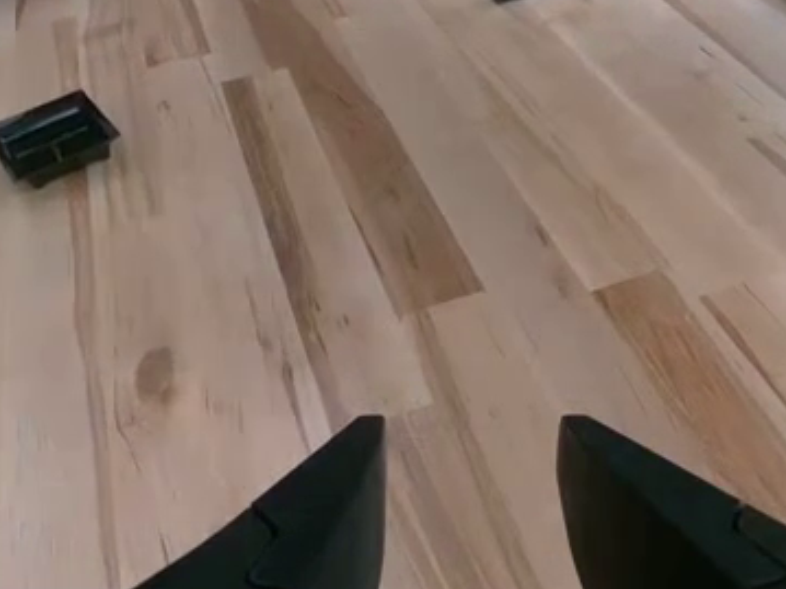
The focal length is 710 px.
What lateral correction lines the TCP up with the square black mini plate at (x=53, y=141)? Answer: Left 219 millimeters.
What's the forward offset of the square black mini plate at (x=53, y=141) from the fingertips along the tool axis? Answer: 319 millimeters.
